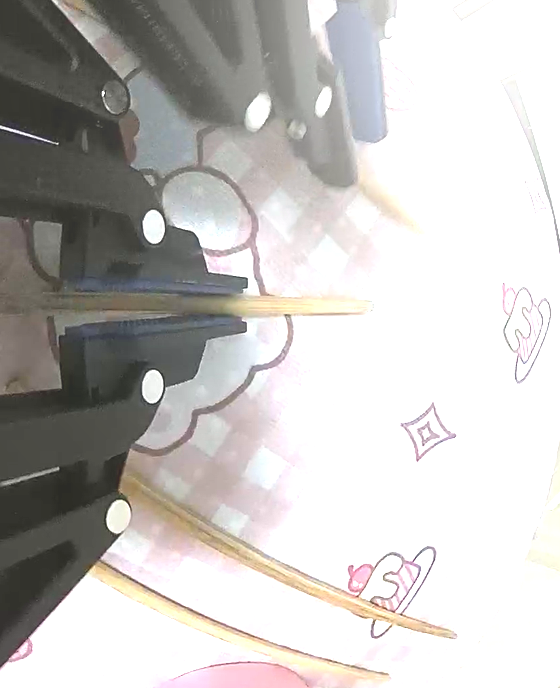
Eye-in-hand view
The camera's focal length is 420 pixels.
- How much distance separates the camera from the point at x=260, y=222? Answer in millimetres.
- I'd estimate 134 millimetres.
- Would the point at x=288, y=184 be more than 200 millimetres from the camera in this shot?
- no
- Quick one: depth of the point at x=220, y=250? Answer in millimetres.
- The camera is 129 millimetres from the point at x=220, y=250.
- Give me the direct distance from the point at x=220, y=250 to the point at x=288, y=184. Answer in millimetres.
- Roughly 34 millimetres in a straight line.
